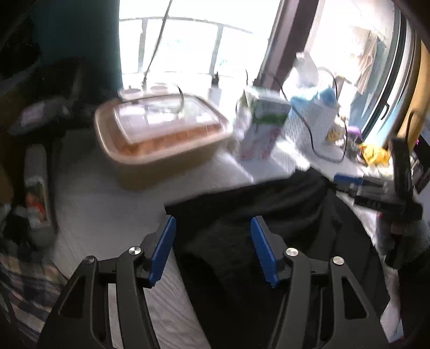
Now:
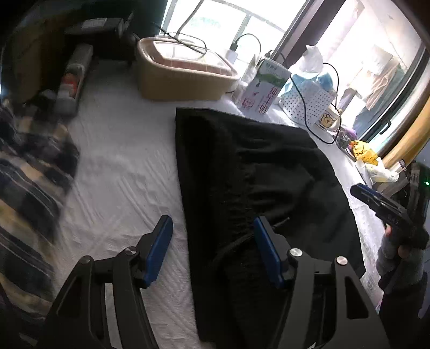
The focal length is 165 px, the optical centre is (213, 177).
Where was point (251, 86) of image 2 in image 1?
[249, 136]
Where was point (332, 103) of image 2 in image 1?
[336, 114]
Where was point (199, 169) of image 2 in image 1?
[209, 290]
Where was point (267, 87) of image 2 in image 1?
[267, 131]
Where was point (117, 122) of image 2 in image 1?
[104, 238]
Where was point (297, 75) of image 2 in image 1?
[296, 97]
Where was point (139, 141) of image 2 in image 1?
hidden
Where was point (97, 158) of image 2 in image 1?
hidden
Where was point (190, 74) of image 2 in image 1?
[168, 156]
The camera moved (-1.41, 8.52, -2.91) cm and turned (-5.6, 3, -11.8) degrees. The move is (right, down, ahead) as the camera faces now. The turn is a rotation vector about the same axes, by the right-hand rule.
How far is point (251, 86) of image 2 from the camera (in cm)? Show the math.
Match in image 1: (249, 136)
Lens distortion: too large to triangulate
Depth ~ 24.4 cm
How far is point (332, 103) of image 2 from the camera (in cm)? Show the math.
Match in image 1: (336, 114)
Lens distortion: too large to triangulate
Depth ~ 37.7 cm
